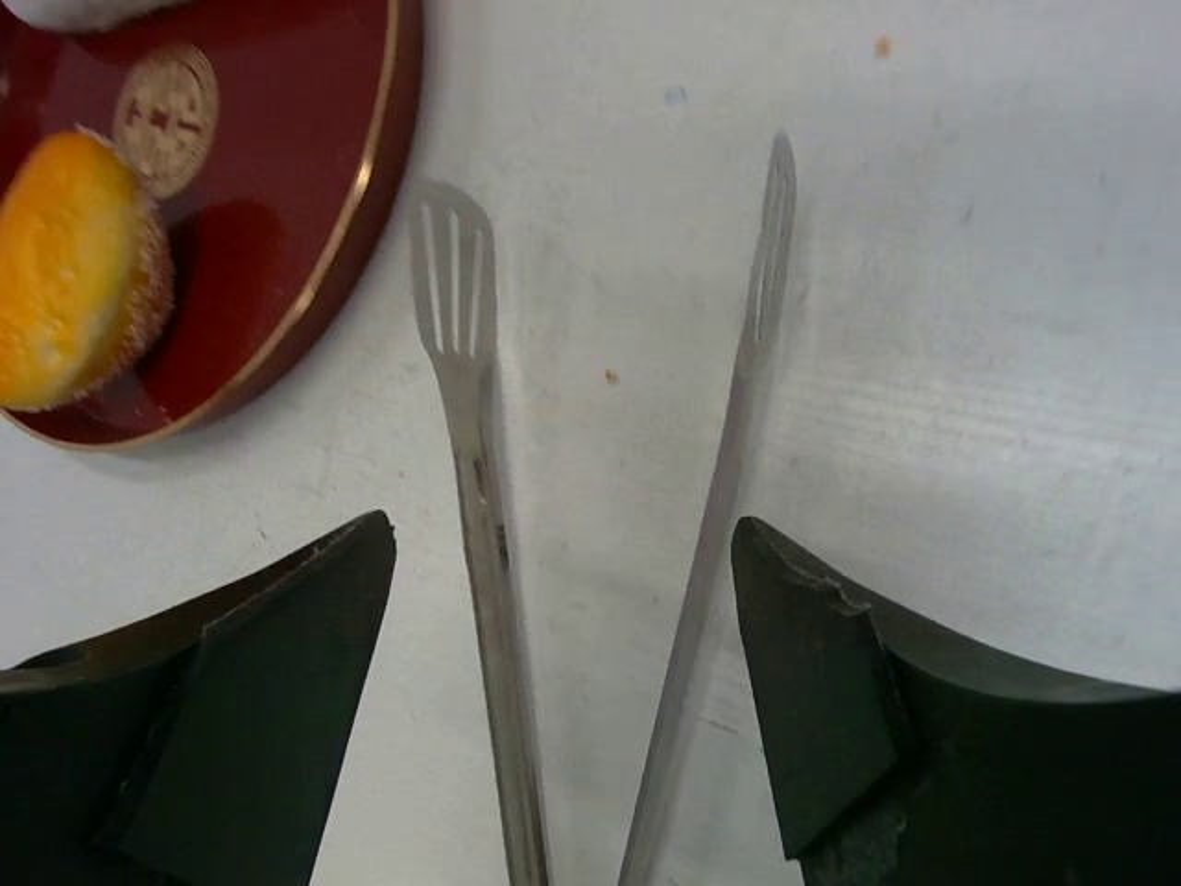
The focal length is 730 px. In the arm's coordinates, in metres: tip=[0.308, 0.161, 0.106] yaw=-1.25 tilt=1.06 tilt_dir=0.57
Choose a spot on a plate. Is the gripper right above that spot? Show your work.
Plate: pixel (261, 111)
Spot straight below the gripper: (677, 537)
Offset right in the image: about -0.175 m
Offset up in the image: about 0.175 m
Image right, in the arm's axes = (cos(yaw), sin(yaw)) = (cos(-1.25), sin(-1.25)) = (0.315, -0.949)
Image up, in the arm's axes = (-sin(yaw), cos(yaw)) = (0.949, 0.315)
Move = offset right * image right + offset up * image up = -0.175 * (0.315, -0.949) + 0.175 * (0.949, 0.315) = (0.111, 0.221) m
Goal = tip + move = (0.308, 0.161) + (0.111, 0.221) = (0.419, 0.382) m
Distance to move = sqrt(0.111^2 + 0.221^2) = 0.247 m
Lined up (within 0.02 m)? 0.247 >= 0.02, so no
